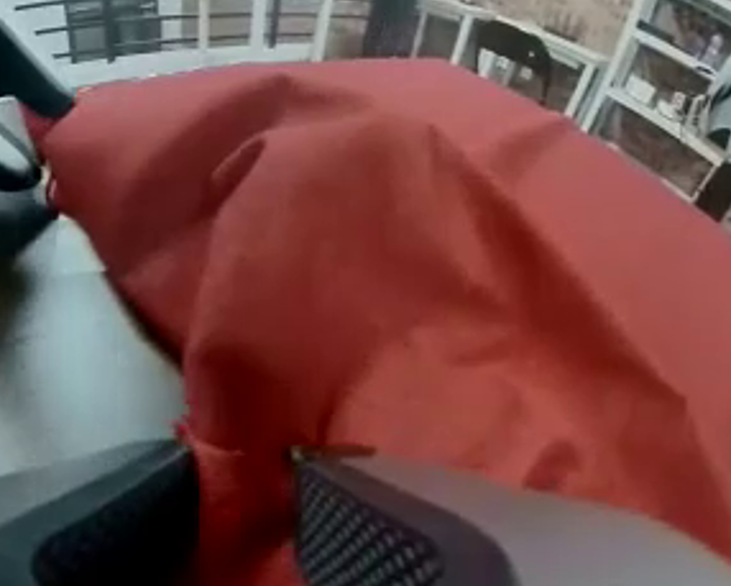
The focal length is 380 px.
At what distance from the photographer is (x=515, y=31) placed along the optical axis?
1.711 meters

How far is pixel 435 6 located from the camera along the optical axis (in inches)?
120.63

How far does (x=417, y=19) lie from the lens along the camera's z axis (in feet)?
11.086

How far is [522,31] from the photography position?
1684 mm

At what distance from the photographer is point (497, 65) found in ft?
10.018

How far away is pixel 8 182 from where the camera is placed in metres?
0.132
